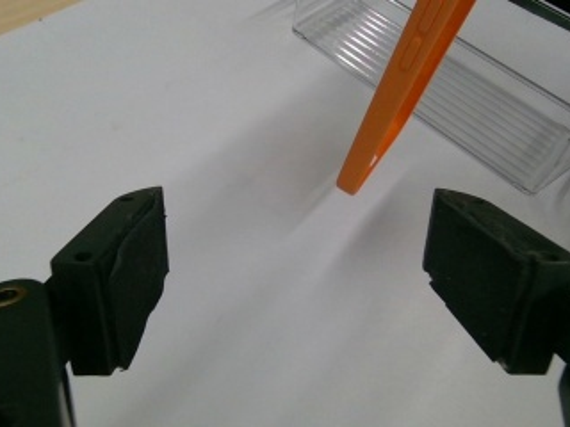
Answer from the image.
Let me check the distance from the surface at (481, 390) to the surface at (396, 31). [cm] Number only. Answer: 32
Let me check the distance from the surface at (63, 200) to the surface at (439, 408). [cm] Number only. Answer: 26
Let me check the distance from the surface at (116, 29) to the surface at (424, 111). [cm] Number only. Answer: 28
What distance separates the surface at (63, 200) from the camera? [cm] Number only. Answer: 24
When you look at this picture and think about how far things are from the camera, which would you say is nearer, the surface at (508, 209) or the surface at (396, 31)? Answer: surface at (508, 209)
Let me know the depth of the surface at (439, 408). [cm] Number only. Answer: 21
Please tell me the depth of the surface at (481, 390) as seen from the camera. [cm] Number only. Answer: 22
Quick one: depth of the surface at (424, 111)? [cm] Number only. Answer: 33
